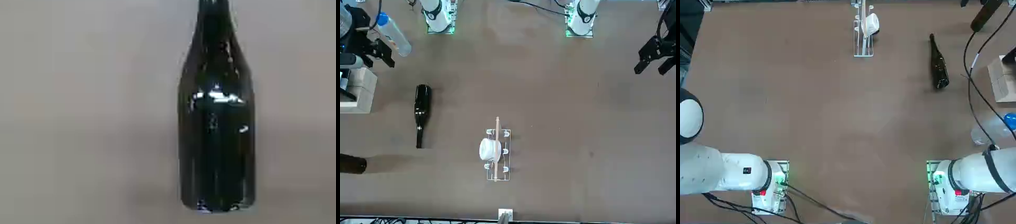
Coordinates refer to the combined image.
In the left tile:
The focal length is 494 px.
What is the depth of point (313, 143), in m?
0.60
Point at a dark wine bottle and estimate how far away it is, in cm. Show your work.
Pixel: (216, 127)
Edges: (181, 72), (250, 72)
Size in the image = 250 - 181 = 69 px
Actual size ~ 7.4 cm
Depth = focal length * actual size / size in the image = 494 * 7.4 / 69 = 53.0 cm
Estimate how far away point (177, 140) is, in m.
0.60
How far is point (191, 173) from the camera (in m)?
0.53
